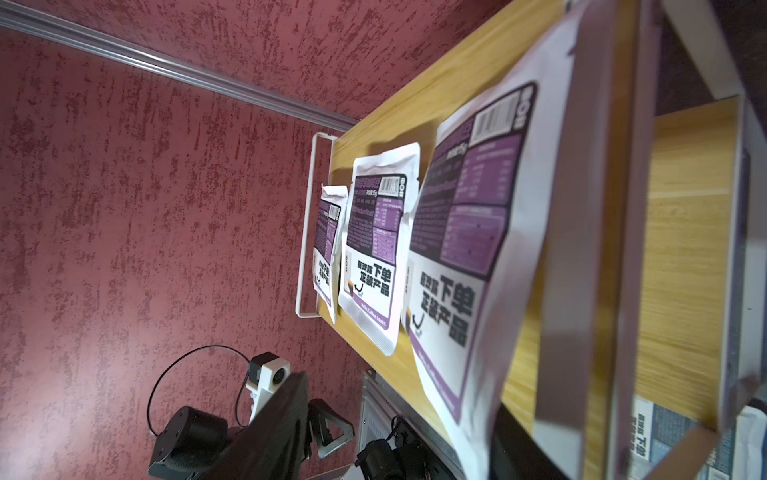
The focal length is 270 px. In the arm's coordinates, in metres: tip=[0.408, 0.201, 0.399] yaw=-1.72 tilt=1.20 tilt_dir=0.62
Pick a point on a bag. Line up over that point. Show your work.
Bag: pixel (384, 175)
Spot straight below the gripper: (639, 352)
Error right in the image ≈ -0.056 m
Error up in the image ≈ 0.111 m
Image right, in the arm's axes = (cos(yaw), sin(yaw)) = (cos(-1.72), sin(-1.72)) = (-0.149, -0.989)
Image up, in the arm's axes = (-sin(yaw), cos(yaw)) = (0.989, -0.149)
Move = error right · image right + error up · image up = -0.056 · (-0.149, -0.989) + 0.111 · (0.989, -0.149) = (0.118, 0.039) m
Target = tip + move = (0.408, 0.201) + (0.118, 0.039) = (0.526, 0.240) m
Distance to move = √(0.118² + 0.039²) = 0.124 m
Lined up already (within 0.02 m)? 0.124 ≥ 0.02, so no
